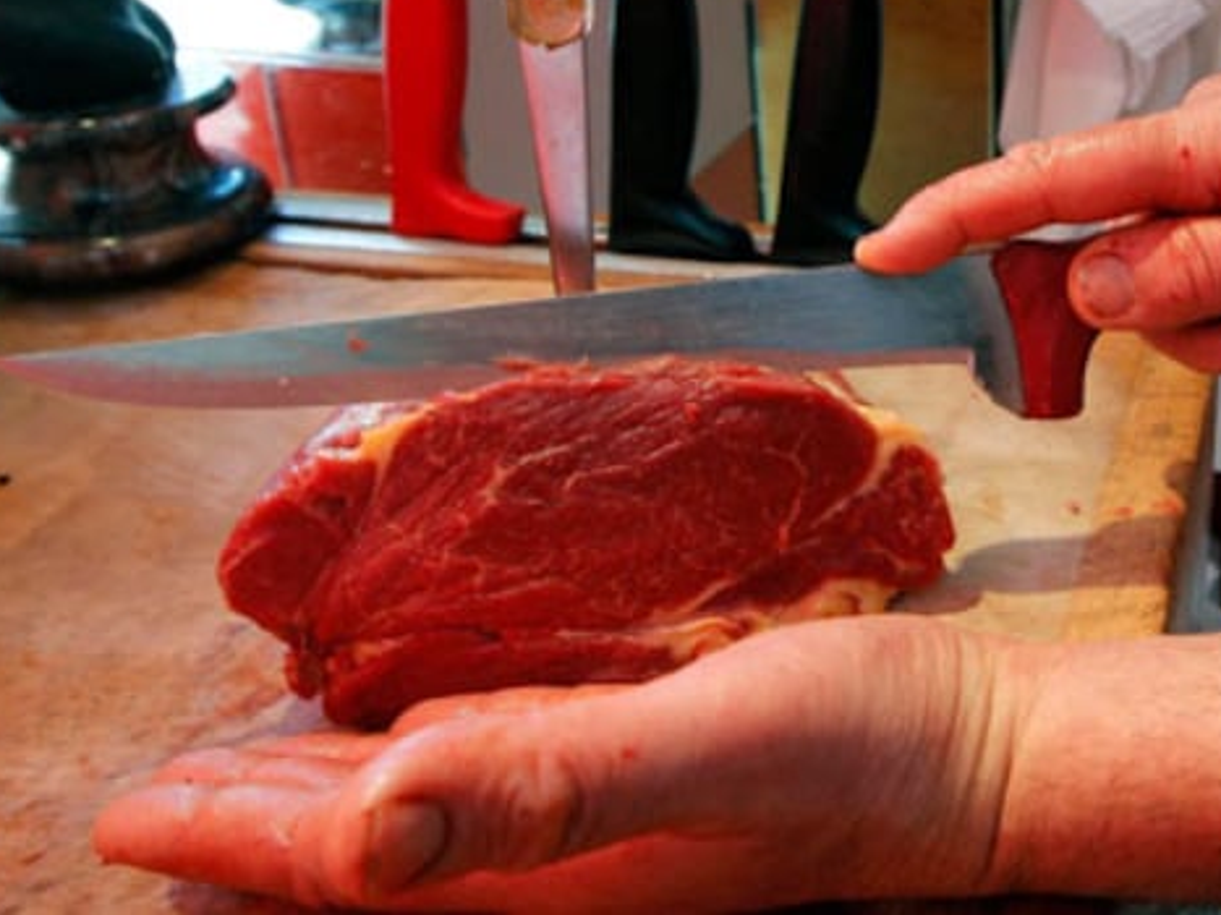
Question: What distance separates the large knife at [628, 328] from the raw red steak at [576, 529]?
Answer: Approx. 5.8 cm

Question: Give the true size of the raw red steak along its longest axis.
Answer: Approx. 20.0 cm

